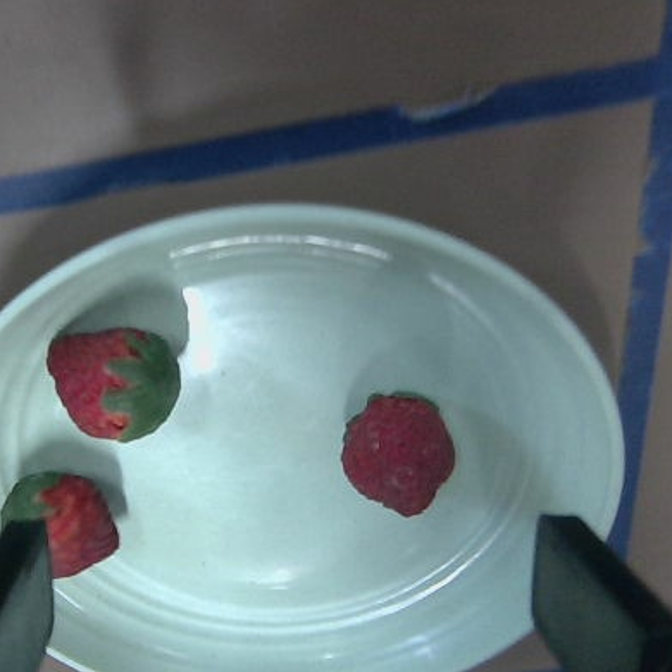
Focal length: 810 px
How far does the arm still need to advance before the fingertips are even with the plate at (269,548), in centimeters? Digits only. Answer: 10.2
